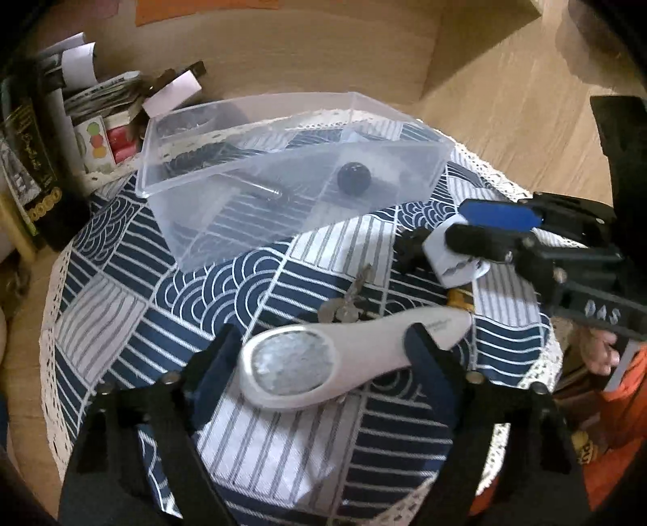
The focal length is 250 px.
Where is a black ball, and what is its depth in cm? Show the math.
Location: (354, 177)
Opposite edges: (343, 192), (365, 165)
Size in pixels = √((365 - 343)² + (192 - 165)²) = 35 px
True size ≈ 2.6 cm
Depth = focal length · true size / size in pixels = 250 · 2.6 / 35 = 18.6 cm
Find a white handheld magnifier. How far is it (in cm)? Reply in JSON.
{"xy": [324, 360], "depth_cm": 9.9}
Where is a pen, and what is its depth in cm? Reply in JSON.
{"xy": [259, 190], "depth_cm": 13.7}
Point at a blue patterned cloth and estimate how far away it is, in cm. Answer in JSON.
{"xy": [121, 275], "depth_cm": 14.2}
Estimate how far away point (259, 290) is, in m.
0.155
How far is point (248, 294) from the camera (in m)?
0.153
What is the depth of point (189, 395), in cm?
6.1
